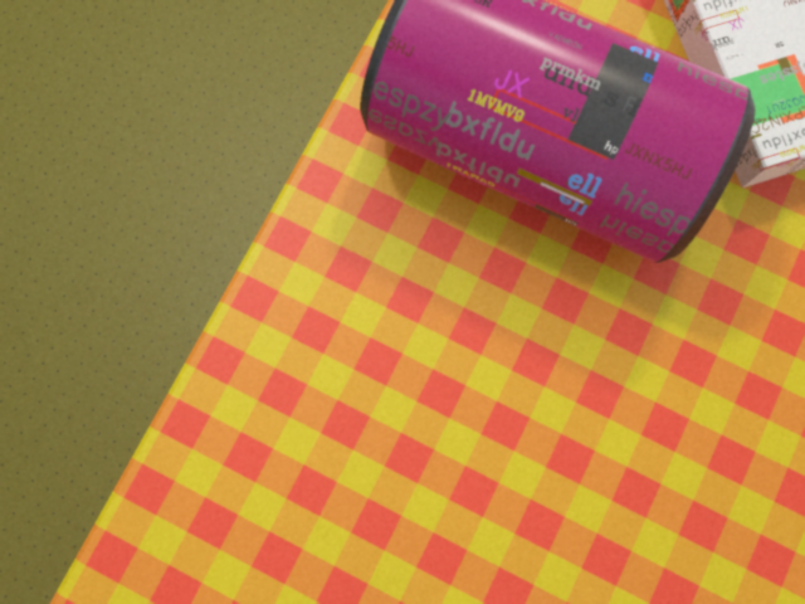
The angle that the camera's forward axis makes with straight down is 11 degrees.
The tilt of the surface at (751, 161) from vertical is 0 degrees.
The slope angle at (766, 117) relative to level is 0 degrees.
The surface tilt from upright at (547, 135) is 52 degrees.
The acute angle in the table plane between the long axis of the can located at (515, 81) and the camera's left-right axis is 26 degrees.
